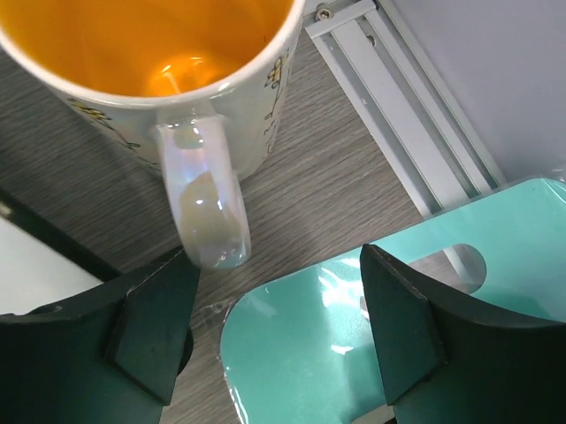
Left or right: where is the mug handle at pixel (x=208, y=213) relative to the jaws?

Left.

